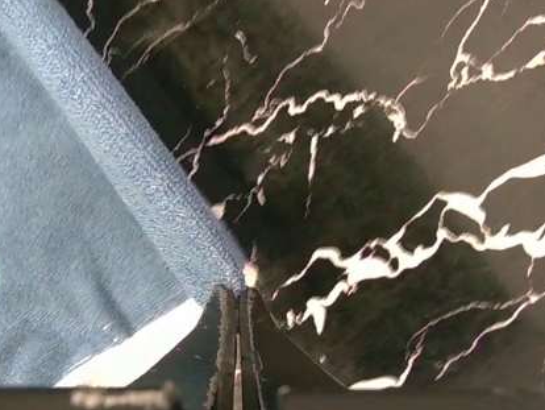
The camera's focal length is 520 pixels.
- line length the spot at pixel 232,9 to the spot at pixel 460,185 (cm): 11
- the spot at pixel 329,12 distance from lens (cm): 21
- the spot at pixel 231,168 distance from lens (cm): 21
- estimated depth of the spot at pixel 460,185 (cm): 21
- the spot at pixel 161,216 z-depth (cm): 15
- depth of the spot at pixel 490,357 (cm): 20
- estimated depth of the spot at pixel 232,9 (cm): 21
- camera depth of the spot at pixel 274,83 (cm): 21
